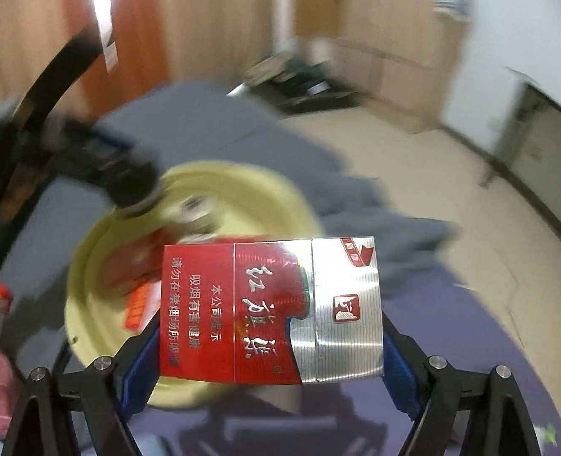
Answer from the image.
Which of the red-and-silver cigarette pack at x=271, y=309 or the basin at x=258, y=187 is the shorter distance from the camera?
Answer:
It looks like the red-and-silver cigarette pack is nearer.
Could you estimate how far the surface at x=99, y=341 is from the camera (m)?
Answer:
Estimated at 0.169 m.
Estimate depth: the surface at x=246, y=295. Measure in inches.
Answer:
It's about 3.6 in away.
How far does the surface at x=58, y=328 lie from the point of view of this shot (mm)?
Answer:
It's about 192 mm away.
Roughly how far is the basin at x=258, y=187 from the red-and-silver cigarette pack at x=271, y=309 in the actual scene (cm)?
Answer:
~19.2 cm
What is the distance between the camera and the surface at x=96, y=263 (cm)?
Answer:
Maybe 22.0 cm.
